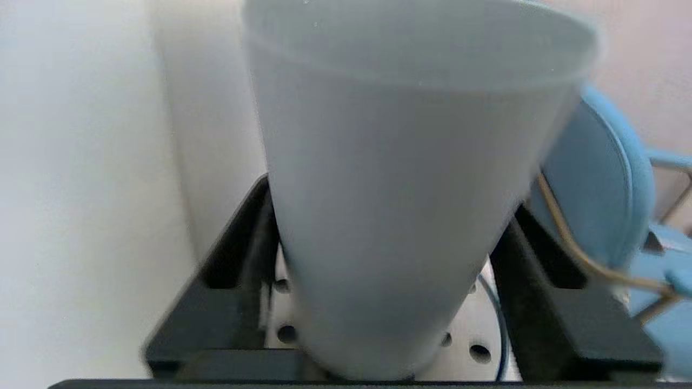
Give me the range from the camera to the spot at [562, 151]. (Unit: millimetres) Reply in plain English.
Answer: From where the picture was taken, the spot at [562, 151] is about 662 millimetres away.
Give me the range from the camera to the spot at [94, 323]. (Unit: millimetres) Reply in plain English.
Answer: From where the picture was taken, the spot at [94, 323] is about 132 millimetres away.
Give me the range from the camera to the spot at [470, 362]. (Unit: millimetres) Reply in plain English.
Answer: From where the picture was taken, the spot at [470, 362] is about 143 millimetres away.
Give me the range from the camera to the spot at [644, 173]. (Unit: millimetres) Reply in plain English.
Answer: From where the picture was taken, the spot at [644, 173] is about 505 millimetres away.
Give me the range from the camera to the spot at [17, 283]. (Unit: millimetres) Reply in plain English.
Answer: From where the picture was taken, the spot at [17, 283] is about 113 millimetres away.
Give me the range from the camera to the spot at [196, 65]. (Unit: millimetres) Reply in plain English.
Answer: From where the picture was taken, the spot at [196, 65] is about 109 millimetres away.
